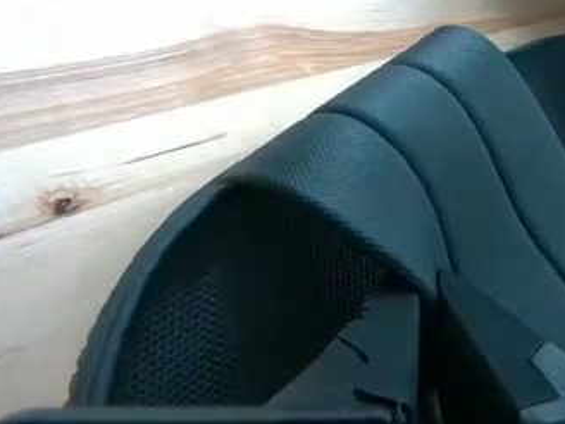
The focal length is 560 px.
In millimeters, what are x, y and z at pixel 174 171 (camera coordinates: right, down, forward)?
(-28, -11, 159)

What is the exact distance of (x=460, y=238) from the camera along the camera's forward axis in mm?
115

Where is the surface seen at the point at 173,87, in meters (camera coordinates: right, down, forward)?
(-0.031, -0.037, 0.171)

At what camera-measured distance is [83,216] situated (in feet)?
0.480

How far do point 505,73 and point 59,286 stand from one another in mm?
122

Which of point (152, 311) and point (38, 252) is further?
point (38, 252)

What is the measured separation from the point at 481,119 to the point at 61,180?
4.11 inches

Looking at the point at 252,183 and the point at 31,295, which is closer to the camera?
the point at 252,183

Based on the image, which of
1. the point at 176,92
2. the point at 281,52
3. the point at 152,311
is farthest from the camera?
the point at 281,52

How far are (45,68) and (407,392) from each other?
0.448ft

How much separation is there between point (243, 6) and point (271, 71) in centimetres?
2.7

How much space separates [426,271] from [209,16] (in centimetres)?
12.5

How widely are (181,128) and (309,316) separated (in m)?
0.074

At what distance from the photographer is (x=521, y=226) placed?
123 millimetres

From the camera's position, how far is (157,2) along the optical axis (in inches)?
7.14

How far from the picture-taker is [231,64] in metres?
0.181

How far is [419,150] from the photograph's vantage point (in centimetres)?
11.9

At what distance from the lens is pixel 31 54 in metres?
0.160

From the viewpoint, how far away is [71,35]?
0.545ft

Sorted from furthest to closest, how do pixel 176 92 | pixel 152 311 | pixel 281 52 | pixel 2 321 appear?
1. pixel 281 52
2. pixel 176 92
3. pixel 2 321
4. pixel 152 311

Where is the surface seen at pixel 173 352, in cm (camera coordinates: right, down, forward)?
(-2.0, 2.6, 11.1)

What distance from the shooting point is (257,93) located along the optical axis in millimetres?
180

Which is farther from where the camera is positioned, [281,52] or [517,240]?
[281,52]
